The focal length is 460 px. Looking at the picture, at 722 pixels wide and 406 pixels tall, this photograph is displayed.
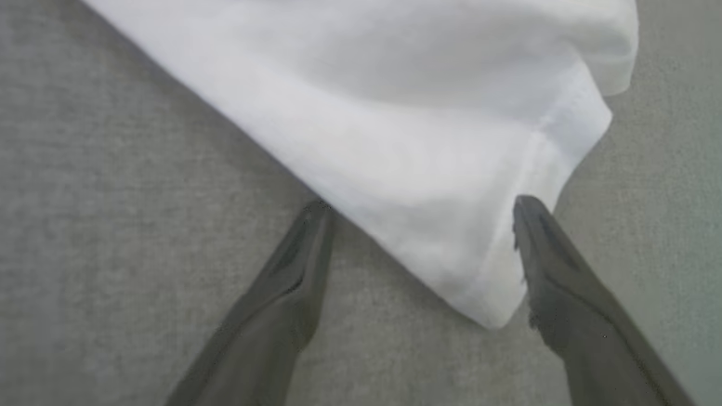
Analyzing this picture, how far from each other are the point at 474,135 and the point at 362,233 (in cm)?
3.9

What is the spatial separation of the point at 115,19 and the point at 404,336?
0.093 m

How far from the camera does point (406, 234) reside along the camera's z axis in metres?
0.105

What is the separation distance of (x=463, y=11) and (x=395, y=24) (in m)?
0.017

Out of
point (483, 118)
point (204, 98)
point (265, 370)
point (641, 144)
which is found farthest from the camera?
point (641, 144)

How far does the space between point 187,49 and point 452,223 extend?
2.70 inches

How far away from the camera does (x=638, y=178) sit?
175mm

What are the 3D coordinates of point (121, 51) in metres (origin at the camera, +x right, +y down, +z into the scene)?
(-0.046, -0.030, 0.092)

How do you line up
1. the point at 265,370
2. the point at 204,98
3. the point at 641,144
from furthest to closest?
1. the point at 641,144
2. the point at 204,98
3. the point at 265,370

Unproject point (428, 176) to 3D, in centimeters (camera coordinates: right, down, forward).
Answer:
(1.6, -0.6, 10.6)

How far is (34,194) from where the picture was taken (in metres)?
0.083

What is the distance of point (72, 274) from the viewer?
84mm

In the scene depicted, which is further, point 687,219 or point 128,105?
point 687,219

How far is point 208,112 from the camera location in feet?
0.325

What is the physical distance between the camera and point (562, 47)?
116 millimetres

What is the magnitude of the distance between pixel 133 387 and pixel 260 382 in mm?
30

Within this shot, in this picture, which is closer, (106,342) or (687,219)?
(106,342)

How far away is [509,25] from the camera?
4.26 inches

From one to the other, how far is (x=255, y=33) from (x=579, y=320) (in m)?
0.084

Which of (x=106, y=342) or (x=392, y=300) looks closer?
(x=106, y=342)

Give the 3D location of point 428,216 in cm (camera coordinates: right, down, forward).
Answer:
(1.6, 0.3, 10.5)

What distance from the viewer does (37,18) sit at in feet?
0.282

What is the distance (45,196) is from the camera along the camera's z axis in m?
0.083
